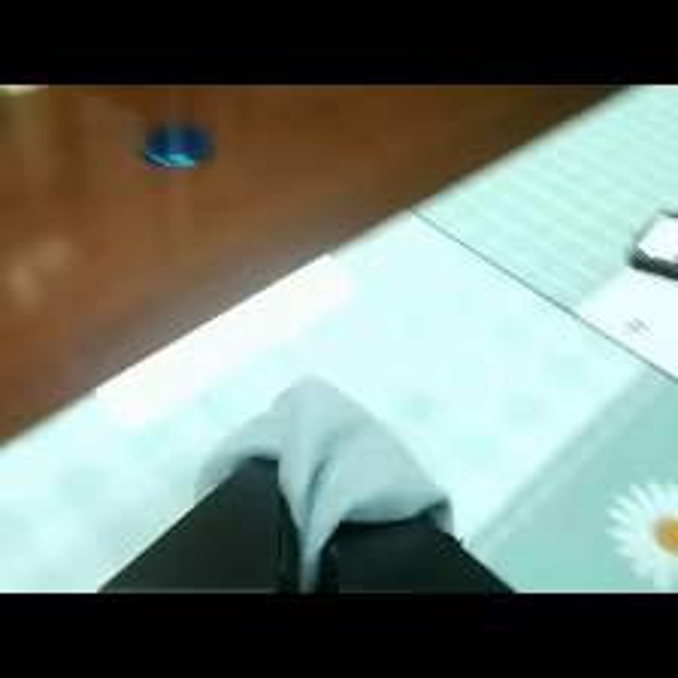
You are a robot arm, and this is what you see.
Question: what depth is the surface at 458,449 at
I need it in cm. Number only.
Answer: 71.3

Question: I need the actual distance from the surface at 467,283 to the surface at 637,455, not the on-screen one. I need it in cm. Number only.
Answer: 27.3

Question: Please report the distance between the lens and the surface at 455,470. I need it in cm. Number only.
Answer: 69.6

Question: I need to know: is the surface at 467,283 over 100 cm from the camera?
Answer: no

